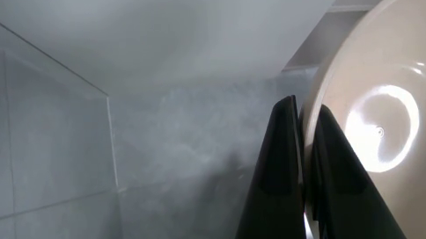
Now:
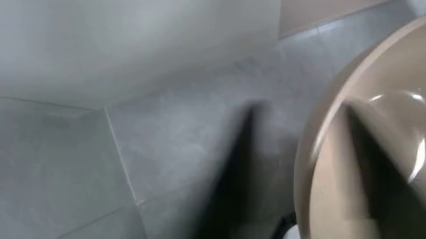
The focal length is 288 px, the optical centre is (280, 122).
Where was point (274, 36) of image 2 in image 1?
[279, 69]
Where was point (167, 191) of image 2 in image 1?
[150, 184]
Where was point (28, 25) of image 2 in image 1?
[140, 23]
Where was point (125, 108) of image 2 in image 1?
[127, 101]
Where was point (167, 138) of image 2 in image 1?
[161, 135]
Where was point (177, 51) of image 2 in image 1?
[208, 63]
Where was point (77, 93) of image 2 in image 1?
[110, 78]
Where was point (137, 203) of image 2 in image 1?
[119, 190]
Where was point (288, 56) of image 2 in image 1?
[278, 87]
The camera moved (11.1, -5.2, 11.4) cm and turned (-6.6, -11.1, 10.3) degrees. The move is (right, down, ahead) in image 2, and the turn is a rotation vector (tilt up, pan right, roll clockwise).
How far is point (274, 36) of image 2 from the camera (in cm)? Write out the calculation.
Same point in image 1: (279, 69)
Lens distortion: small
Without the rotation = (279, 69) rotated by (6.6, 11.1, -10.3) degrees = (323, 29)
Shift in x = 323 - 274 = 49 px
Pixels from centre = 323 - 280 = 43 px
Depth = (focal length * move right - pixels from centre * move ahead) / shift = (288 * 11.1 - 43 * 11.4) / 49 = (3196.8 - 490.2) / 49 = 2706.6 / 49 = 55.2 cm
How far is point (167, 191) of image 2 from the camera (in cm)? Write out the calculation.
Same point in image 1: (150, 184)
Lens distortion: small
Without the rotation = (150, 184) rotated by (6.6, 11.1, -10.3) degrees = (223, 163)
Shift in x = 223 - 167 = 56 px
Pixels from centre = 223 - 280 = -57 px
Depth = (focal length * move right - pixels from centre * move ahead) / shift = (288 * 11.1 - (-57) * 11.4) / 56 = (3196.8 - (-649.8)) / 56 = 3846.6 / 56 = 68.7 cm
